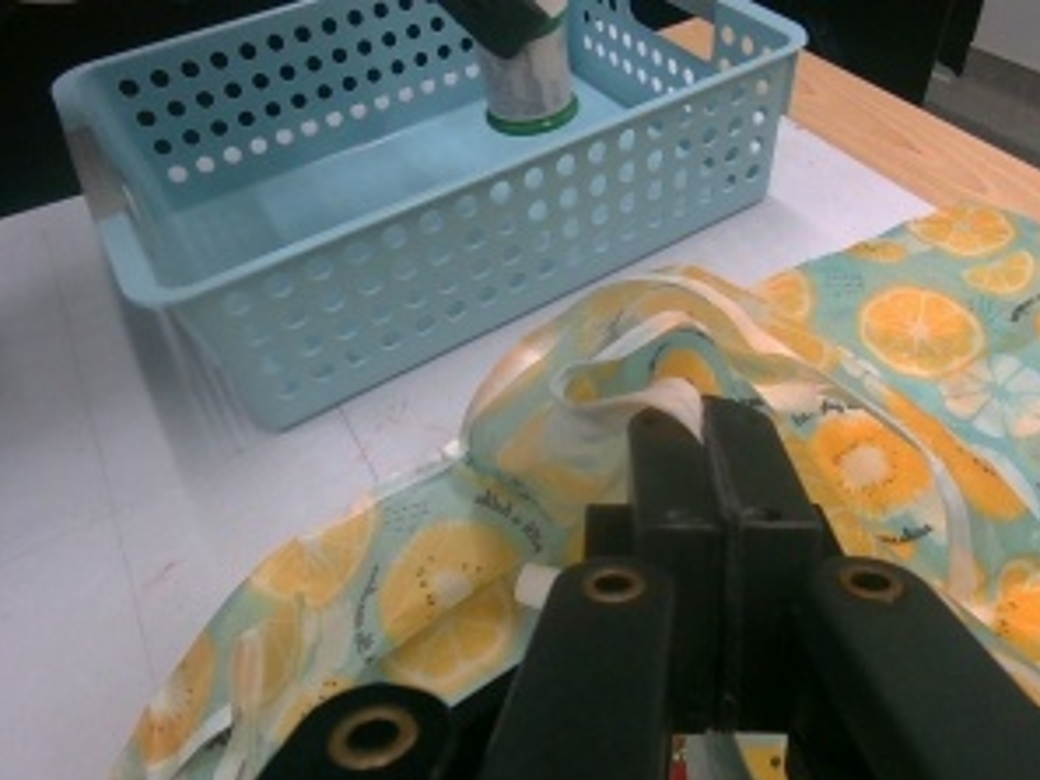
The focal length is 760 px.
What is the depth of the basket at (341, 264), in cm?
29.9
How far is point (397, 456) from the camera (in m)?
0.30
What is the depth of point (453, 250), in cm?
29.7
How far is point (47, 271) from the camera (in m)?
0.39
